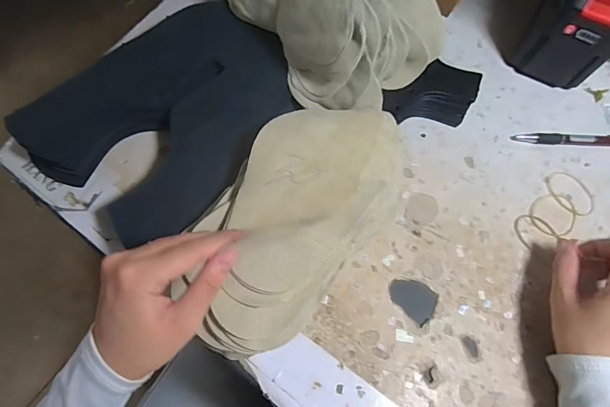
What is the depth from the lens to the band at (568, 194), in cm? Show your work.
Edge pixels: (550, 174), (591, 213)
Real span across the line of sight ≈ 5.6 cm
Span in pixels = √((591 - 550)² + (213 - 174)²) = 57 px
Focal length ≈ 400 px
Depth = focal length × real span / span in pixels = 400 × 5.6 / 57 = 39.3 cm
